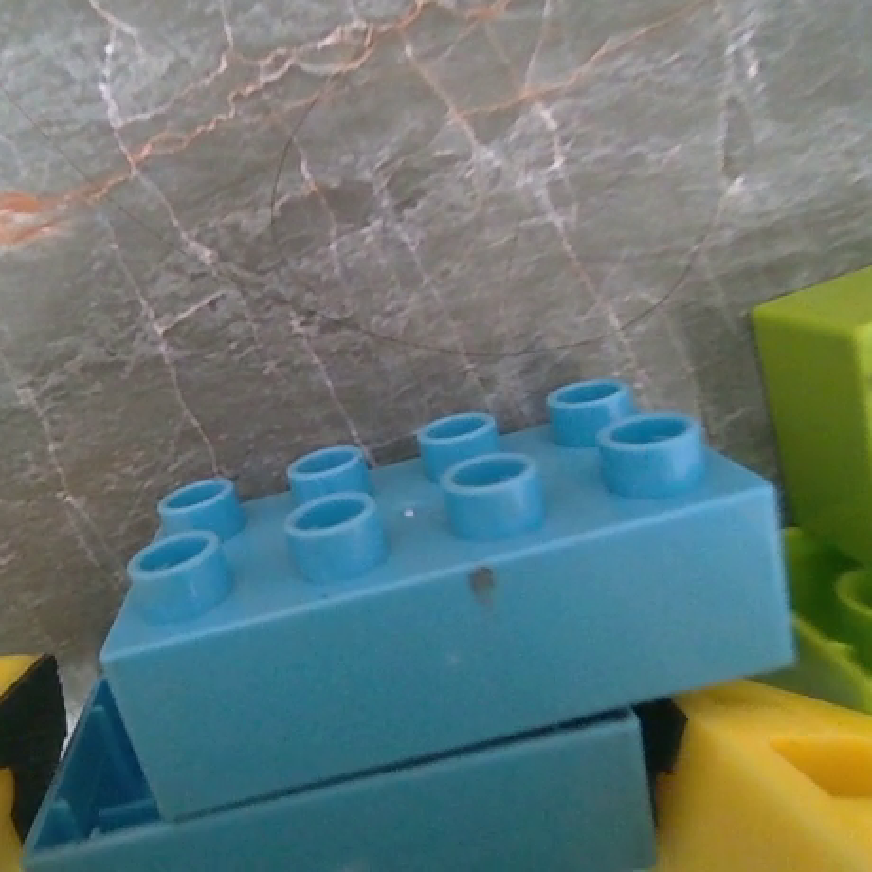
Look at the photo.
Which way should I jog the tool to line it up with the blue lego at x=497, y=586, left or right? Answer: right
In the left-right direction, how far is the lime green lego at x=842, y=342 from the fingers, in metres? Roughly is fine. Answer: right by 0.05 m
